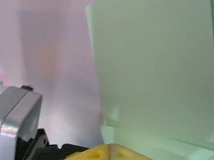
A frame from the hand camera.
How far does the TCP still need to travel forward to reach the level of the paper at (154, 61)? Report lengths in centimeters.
approx. 5.4 cm
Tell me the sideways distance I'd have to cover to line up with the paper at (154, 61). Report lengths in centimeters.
right: 2.9 cm
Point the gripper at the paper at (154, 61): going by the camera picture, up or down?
up
